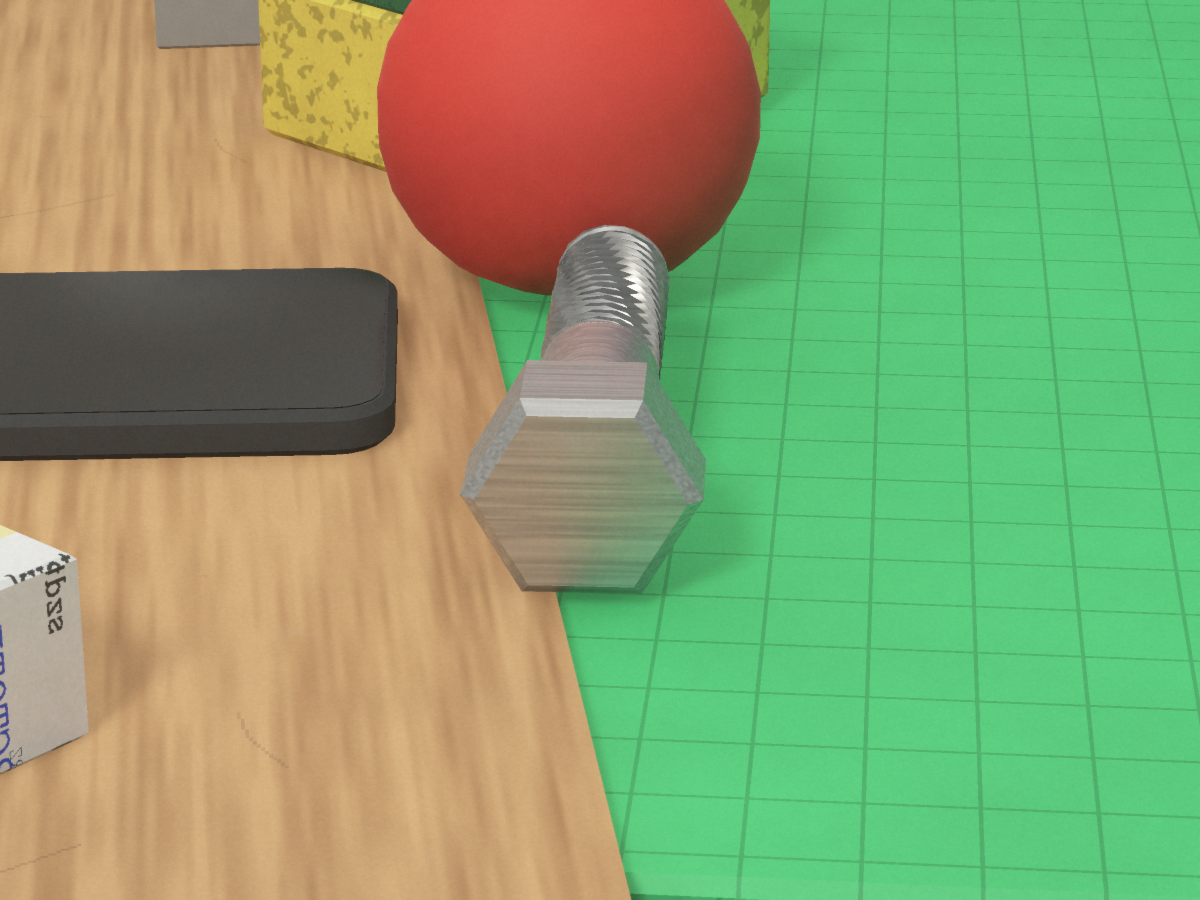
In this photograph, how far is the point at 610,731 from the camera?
466 millimetres

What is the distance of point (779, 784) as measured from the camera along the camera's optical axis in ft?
1.48

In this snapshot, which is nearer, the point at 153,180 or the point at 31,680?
the point at 31,680

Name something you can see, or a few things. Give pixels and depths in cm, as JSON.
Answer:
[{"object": "bolt", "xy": [590, 433], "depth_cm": 48.8}]

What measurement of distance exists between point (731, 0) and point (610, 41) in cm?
13.5

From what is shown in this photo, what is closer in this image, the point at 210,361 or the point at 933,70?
the point at 210,361

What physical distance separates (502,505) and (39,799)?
0.286 feet

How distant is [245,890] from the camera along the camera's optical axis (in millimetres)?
421

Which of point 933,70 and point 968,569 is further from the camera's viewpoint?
point 933,70

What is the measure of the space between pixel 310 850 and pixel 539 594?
0.08 m

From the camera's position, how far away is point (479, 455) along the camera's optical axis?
0.50m

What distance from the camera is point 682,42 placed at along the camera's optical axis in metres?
0.59

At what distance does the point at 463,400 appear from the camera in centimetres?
57.1

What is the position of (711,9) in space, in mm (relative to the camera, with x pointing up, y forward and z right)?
(78, 597, 20)

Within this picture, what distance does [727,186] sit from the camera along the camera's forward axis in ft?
1.97

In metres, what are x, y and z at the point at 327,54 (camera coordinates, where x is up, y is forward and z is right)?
(0.081, 0.684, -0.056)

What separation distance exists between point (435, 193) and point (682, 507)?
122mm

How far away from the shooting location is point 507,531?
49.5 cm
